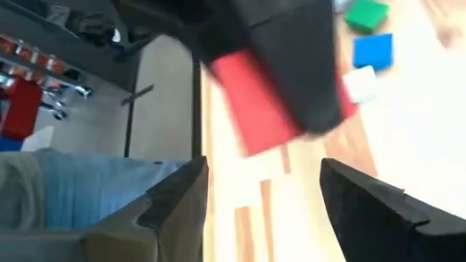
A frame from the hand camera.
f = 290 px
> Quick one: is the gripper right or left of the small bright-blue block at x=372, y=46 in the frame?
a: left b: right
a
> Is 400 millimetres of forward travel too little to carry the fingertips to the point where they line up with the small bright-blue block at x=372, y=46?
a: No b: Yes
a
